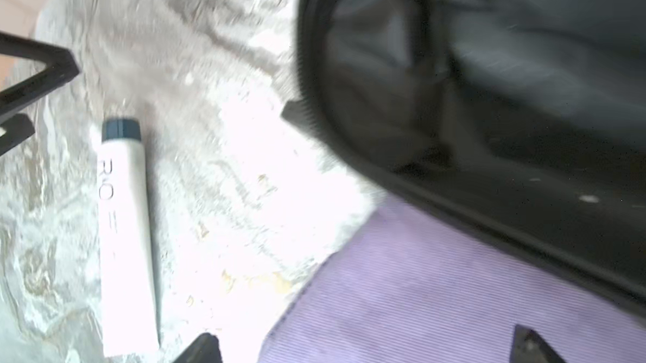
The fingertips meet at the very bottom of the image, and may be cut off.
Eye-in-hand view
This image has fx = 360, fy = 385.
How far forward until the jaws are level with the white tube (cm)? Roughly is fine. Leave out the unit. 16
In the left-right direction, how far is the white tube from the fingers (cm)? Roughly is fine. left: 18
Is the blue cap sitting left or right of the fingertips? left
Estimate how much forward motion is left before the fingertips come level with the blue cap. I need it in cm. Roughly is fine. Leave out the unit. 21
